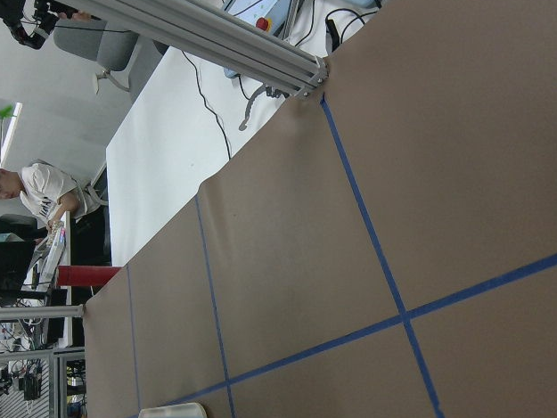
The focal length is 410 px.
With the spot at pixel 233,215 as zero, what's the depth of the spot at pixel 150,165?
~59.2 cm
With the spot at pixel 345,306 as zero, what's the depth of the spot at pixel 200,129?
~58.4 cm
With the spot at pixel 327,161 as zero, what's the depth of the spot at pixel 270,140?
~11.3 cm
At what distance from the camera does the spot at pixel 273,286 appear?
~68.3 cm
